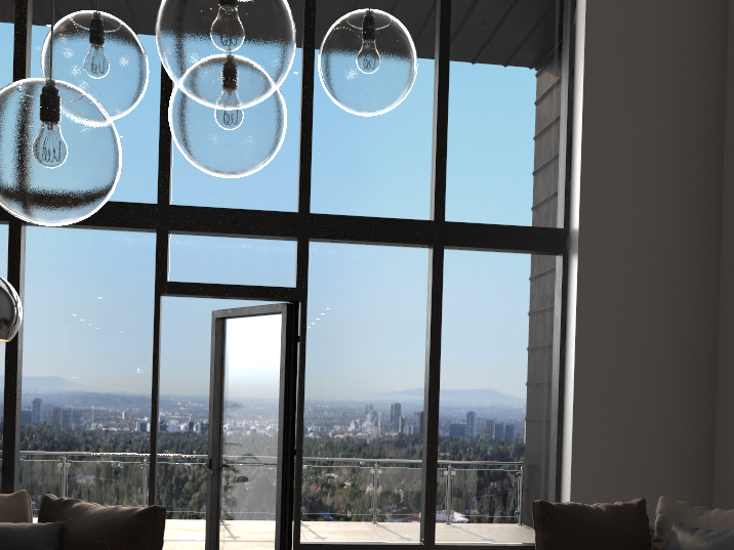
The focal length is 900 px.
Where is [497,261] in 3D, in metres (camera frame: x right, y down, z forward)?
(0.85, -0.08, 5.93)

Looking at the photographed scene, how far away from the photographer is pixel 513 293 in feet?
19.4

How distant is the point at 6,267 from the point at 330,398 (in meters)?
2.12

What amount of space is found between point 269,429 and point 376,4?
280 centimetres

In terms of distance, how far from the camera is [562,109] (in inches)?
241

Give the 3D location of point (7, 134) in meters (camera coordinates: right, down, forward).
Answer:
(-0.56, -0.22, 1.44)

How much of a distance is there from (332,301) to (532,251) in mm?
1331

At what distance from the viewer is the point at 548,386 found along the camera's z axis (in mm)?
5862

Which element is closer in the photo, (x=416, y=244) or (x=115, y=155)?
(x=115, y=155)

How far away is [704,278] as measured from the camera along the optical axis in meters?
5.84

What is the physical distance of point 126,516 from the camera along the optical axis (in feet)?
11.8

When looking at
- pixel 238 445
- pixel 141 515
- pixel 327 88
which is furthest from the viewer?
pixel 238 445

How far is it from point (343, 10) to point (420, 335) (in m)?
2.11

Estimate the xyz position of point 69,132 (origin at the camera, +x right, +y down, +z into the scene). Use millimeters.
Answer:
(-470, -221, 1461)

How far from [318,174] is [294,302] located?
83 centimetres

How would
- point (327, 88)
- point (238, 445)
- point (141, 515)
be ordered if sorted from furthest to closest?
point (238, 445)
point (141, 515)
point (327, 88)

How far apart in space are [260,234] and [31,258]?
139cm

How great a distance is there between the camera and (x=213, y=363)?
6.16 metres

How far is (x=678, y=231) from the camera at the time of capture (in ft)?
19.2

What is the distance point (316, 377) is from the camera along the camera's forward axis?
5.64 metres

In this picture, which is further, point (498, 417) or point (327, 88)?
point (498, 417)

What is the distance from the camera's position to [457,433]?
5.73 meters
